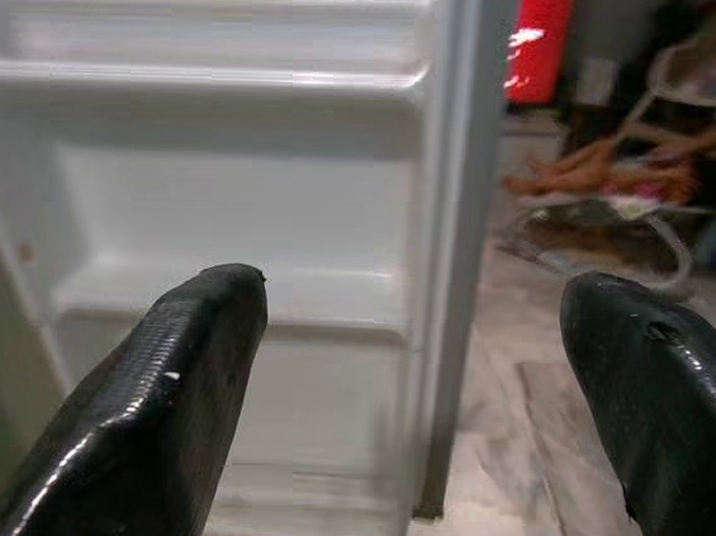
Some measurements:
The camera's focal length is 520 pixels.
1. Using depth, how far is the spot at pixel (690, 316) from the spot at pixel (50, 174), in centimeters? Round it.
51 cm
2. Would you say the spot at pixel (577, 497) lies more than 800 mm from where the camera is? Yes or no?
yes
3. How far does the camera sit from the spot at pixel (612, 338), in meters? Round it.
0.08 m
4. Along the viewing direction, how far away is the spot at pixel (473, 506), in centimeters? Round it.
99 cm
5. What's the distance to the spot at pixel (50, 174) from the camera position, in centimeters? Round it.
46 cm
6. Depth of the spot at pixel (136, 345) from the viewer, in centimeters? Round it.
7 cm
